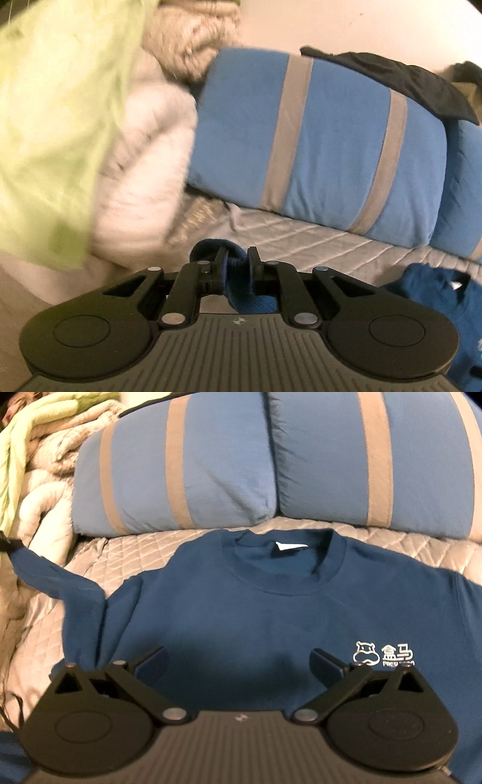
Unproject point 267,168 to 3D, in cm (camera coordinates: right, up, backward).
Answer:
(5.3, 6.1, -40.1)

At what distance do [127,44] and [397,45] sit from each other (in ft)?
2.529

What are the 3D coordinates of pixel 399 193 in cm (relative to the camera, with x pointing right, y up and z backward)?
(31.3, 1.7, -35.3)

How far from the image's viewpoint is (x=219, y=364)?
43 millimetres

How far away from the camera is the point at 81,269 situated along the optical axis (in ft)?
0.788

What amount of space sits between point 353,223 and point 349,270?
0.107 metres

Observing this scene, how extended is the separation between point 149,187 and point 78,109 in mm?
192

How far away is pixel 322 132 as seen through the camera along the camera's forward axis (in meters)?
0.359

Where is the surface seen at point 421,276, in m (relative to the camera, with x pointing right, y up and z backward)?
(0.327, -0.133, -0.282)

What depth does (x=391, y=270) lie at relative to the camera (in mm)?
344

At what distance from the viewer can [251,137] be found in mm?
386

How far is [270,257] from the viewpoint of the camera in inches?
14.60

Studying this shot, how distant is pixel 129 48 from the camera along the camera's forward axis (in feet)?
0.610

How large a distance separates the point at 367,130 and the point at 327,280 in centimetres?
36.3

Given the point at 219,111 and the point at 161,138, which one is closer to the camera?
the point at 161,138

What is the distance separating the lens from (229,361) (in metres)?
0.044

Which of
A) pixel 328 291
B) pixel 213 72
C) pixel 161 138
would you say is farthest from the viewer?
pixel 213 72

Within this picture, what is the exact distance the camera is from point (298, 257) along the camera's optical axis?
1.229 ft

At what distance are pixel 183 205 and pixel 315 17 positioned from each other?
71.9 centimetres

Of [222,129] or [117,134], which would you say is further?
[222,129]

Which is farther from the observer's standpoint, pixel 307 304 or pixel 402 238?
pixel 402 238

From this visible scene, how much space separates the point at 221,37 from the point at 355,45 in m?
0.453

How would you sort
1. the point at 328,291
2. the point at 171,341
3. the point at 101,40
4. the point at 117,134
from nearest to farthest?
the point at 171,341 → the point at 328,291 → the point at 101,40 → the point at 117,134
